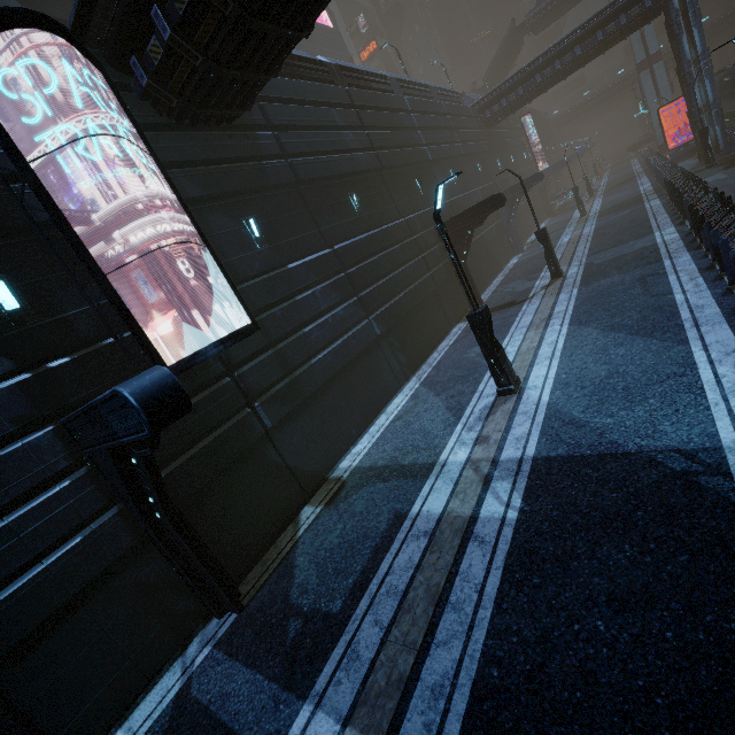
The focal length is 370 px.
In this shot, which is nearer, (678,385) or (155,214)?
(678,385)

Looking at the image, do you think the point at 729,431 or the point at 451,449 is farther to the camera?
the point at 451,449

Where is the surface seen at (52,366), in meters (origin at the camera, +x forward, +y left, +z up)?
(6.59, 5.65, 0.01)

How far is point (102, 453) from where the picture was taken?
19.3 ft

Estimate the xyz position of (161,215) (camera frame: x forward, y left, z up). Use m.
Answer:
(8.90, 4.99, 3.68)

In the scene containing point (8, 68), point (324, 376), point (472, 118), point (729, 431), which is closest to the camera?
point (729, 431)

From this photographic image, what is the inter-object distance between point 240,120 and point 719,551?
14293mm

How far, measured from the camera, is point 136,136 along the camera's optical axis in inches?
324

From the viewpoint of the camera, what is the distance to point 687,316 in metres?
9.27

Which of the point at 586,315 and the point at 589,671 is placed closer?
the point at 589,671

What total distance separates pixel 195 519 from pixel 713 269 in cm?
1557

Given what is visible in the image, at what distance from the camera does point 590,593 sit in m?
4.61

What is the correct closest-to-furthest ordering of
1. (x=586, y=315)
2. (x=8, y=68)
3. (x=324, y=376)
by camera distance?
1. (x=8, y=68)
2. (x=324, y=376)
3. (x=586, y=315)

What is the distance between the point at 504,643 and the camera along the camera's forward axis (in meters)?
4.57

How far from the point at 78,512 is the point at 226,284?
556 centimetres

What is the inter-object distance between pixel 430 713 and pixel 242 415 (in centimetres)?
680

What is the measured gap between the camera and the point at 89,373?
697 centimetres

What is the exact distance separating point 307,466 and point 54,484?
5561 millimetres

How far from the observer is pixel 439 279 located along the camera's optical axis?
18.7 m

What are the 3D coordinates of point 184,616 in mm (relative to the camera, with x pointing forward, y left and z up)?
(7449, 3713, -5040)

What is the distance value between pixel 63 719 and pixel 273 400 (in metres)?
6.64

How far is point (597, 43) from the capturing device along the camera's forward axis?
25.3 metres

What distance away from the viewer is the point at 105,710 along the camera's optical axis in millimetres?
6289
